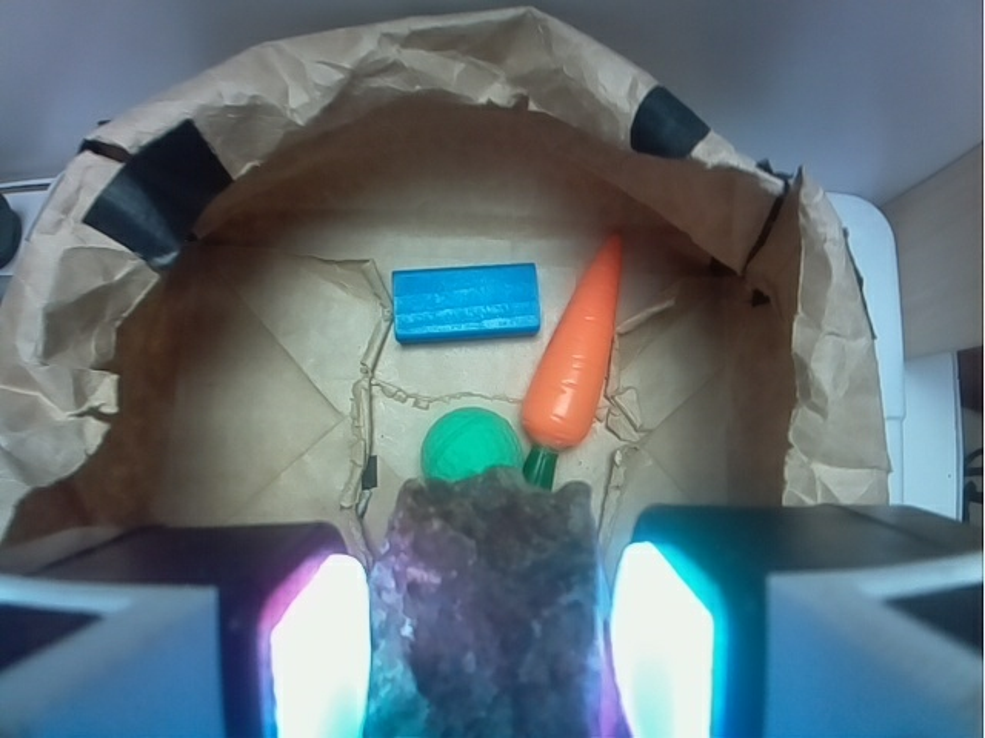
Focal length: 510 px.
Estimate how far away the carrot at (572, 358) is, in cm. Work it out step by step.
True size: about 2.7 cm
Opposite edges: (547, 348), (608, 373)
Apparent size = sqrt((608 - 547)^2 + (373 - 348)^2) = 66 px
Distance from the camera = focal length * true size / apparent size = 510 * 2.7 / 66 = 20.9 cm
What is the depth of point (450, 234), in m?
0.227
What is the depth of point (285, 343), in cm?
22.3
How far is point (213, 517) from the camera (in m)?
0.216
